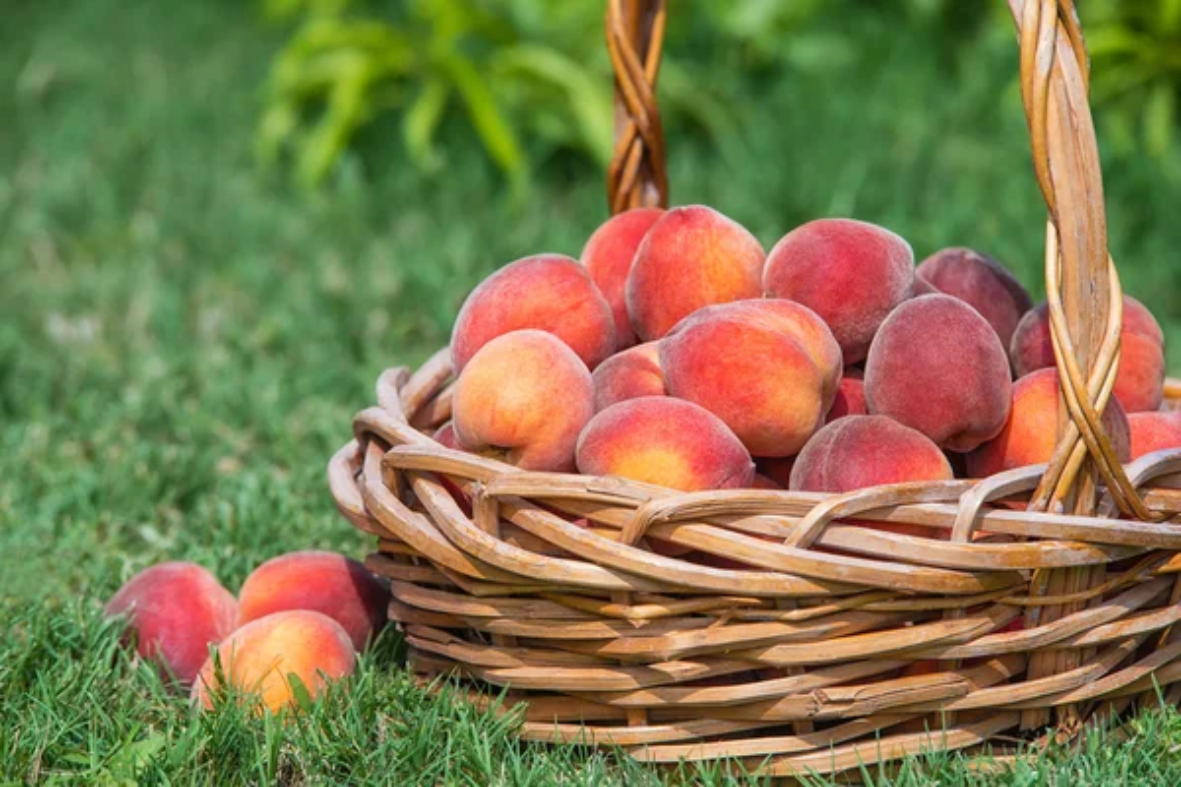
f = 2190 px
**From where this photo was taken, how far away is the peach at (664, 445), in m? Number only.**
0.892

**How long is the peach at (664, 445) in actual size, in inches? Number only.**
2.8

